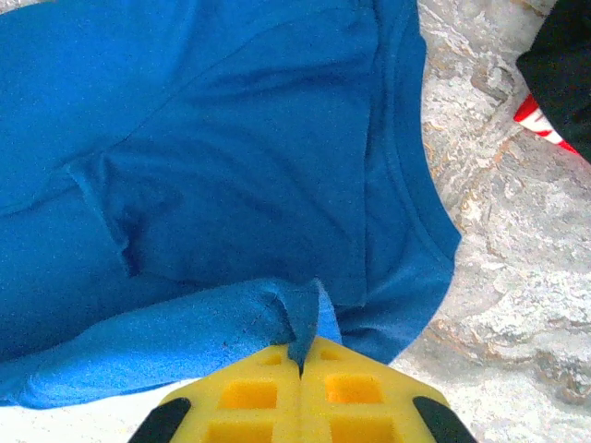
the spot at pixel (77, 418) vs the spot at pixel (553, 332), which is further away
the spot at pixel (77, 418)

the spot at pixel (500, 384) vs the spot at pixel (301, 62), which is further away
the spot at pixel (500, 384)

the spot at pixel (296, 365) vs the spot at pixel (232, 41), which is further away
the spot at pixel (232, 41)

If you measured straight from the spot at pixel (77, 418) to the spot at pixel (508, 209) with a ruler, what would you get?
about 37.4 centimeters

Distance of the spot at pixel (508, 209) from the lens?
about 23.0 centimeters

